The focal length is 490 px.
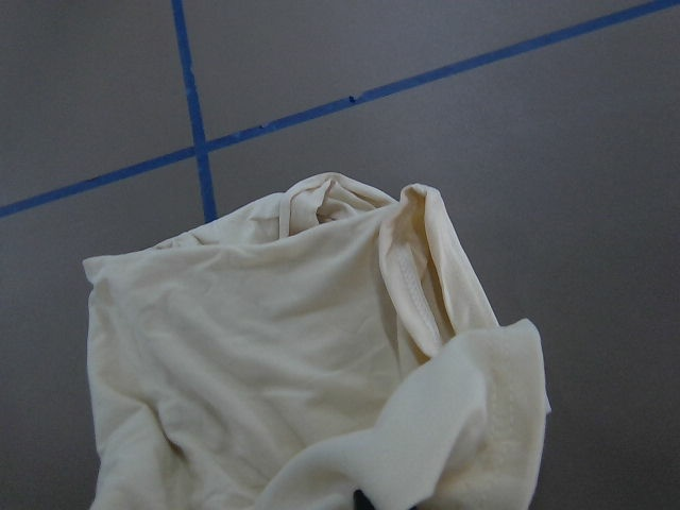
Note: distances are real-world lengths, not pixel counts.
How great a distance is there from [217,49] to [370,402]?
329 millimetres

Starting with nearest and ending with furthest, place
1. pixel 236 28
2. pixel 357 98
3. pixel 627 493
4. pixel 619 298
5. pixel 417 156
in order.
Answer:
1. pixel 627 493
2. pixel 619 298
3. pixel 417 156
4. pixel 357 98
5. pixel 236 28

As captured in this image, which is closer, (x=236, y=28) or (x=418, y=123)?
(x=418, y=123)

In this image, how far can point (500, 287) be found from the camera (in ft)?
1.033

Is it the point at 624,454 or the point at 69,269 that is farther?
the point at 69,269

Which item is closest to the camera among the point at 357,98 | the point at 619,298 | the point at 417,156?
the point at 619,298

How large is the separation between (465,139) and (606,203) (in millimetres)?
104

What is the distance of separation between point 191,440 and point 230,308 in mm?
86

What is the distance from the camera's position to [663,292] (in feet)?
0.973

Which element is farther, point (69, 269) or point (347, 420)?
point (69, 269)

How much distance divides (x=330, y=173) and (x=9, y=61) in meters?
0.362

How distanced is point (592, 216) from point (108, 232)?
13.75 inches

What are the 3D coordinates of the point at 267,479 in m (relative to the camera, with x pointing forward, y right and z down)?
(0.292, -0.044, 0.135)

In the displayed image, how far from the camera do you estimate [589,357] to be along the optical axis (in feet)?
0.953

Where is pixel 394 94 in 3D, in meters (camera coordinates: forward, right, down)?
(0.384, 0.042, -0.125)

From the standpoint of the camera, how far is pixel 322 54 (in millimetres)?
411

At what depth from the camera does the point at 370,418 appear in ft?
0.972

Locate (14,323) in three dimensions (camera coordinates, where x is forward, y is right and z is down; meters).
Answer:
(0.364, -0.243, 0.052)

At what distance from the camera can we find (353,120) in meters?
0.381

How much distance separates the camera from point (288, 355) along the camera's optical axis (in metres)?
0.319

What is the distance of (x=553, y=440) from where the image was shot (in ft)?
0.912

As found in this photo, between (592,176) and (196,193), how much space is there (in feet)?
0.938

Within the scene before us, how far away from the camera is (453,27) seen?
39.9 cm
